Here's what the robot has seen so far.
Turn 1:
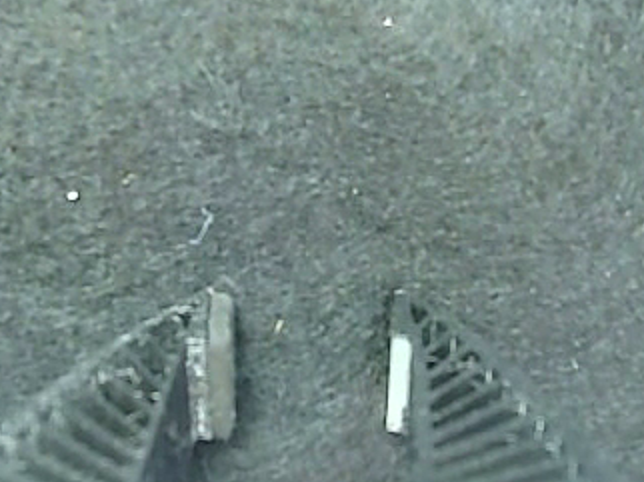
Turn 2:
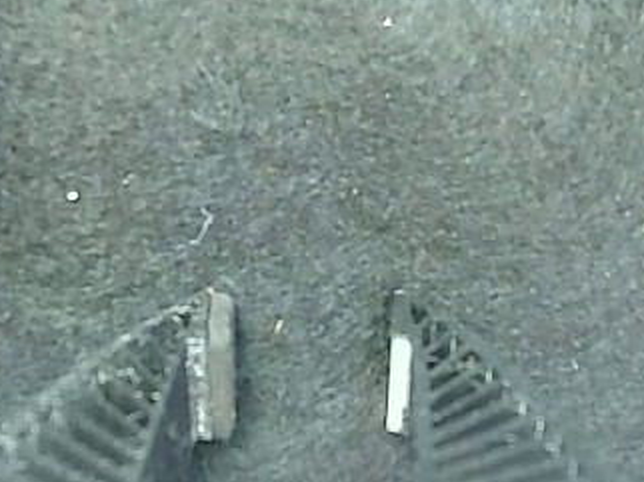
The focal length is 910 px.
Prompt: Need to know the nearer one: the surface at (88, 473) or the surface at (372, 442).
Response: The surface at (88, 473) is the nearer one.

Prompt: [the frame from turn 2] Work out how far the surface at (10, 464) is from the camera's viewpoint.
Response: Approximately 8.7 cm.

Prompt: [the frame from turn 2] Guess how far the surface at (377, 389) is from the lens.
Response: The depth is 14.5 cm.

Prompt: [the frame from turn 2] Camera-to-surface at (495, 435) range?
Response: Approximately 9.1 cm.

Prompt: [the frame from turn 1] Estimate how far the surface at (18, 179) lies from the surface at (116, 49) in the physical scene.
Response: Approximately 2.3 cm.

